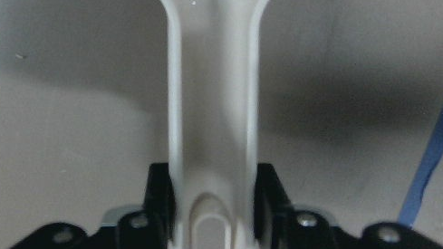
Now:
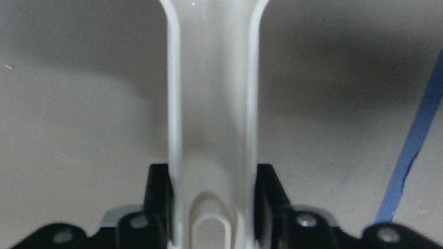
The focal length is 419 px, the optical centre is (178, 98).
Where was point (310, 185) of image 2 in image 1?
hidden
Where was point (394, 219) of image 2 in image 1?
out of view
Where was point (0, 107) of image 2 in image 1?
[4, 115]
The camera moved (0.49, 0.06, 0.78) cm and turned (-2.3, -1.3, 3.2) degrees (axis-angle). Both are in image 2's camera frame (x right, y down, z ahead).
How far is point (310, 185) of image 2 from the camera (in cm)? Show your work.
In image 1: hidden, so can't triangulate
Estimated depth ≈ 22.9 cm
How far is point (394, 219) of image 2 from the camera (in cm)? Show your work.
In image 1: out of view, so can't triangulate
Estimated depth ≈ 23.5 cm
